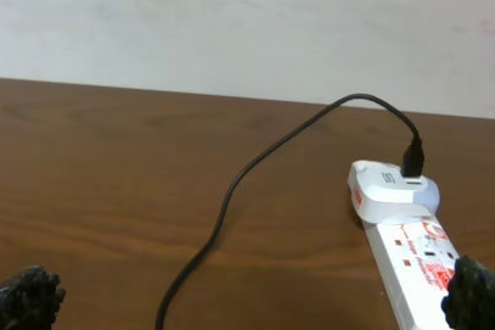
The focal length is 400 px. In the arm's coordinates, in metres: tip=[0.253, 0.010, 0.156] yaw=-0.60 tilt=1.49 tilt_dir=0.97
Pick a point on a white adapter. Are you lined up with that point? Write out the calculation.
White adapter: at (395, 201)
Spot straight below the gripper: below the picture
Error right in the picture ~ 0.129 m
Error up in the picture ~ 0.201 m
Picture right, in the arm's axes = (cos(yaw), sin(yaw)) = (cos(-0.60), sin(-0.60)) = (0.825, -0.565)
Picture up, in the arm's axes = (-sin(yaw), cos(yaw)) = (0.565, 0.825)
Move = error right * picture right + error up * picture up = 0.129 * (0.825, -0.565) + 0.201 * (0.565, 0.825) = (0.220, 0.093) m
Goal = tip + move = (0.253, 0.010) + (0.220, 0.093) = (0.473, 0.103) m
Length of the move = sqrt(0.220**2 + 0.093**2) = 0.239 m
Lined up (within 0.02 m)? 0.239 >= 0.02, so no
